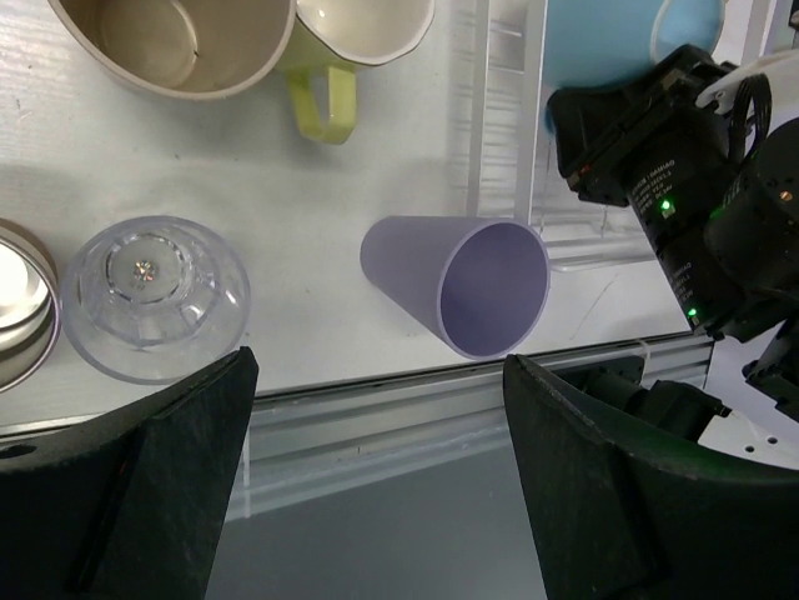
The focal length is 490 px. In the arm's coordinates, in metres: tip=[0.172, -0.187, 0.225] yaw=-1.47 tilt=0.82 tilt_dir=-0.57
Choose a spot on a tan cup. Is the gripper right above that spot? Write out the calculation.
Tan cup: pixel (179, 49)
Going straight down, the gripper lands at: (210, 255)
Error right in the picture ≈ -0.008 m
Error up in the picture ≈ 0.123 m
Picture right, in the arm's axes = (cos(yaw), sin(yaw)) = (cos(-1.47), sin(-1.47)) = (0.101, -0.995)
Picture up, in the arm's axes = (-sin(yaw), cos(yaw)) = (0.995, 0.101)
Move = error right × picture right + error up × picture up = -0.008 × (0.101, -0.995) + 0.123 × (0.995, 0.101) = (0.122, 0.020) m
Target = tip + move = (0.172, -0.187) + (0.122, 0.020) = (0.294, -0.167) m
Length of the move = √(0.122² + 0.020²) = 0.124 m
Lined up (within 0.02 m)? 0.124 ≥ 0.02, so no
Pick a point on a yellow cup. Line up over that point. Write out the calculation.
Yellow cup: pixel (390, 30)
Going straight down, the gripper lands at: (210, 255)
Error right in the picture ≈ 0.080 m
Error up in the picture ≈ 0.127 m
Picture right, in the arm's axes = (cos(yaw), sin(yaw)) = (cos(-1.47), sin(-1.47)) = (0.101, -0.995)
Picture up, in the arm's axes = (-sin(yaw), cos(yaw)) = (0.995, 0.101)
Move = error right × picture right + error up × picture up = 0.080 × (0.101, -0.995) + 0.127 × (0.995, 0.101) = (0.134, -0.067) m
Target = tip + move = (0.172, -0.187) + (0.134, -0.067) = (0.306, -0.254) m
Length of the move = √(0.134² + (-0.067)²) = 0.150 m
Lined up before moving (within 0.02 m)? 0.150 ≥ 0.02, so no
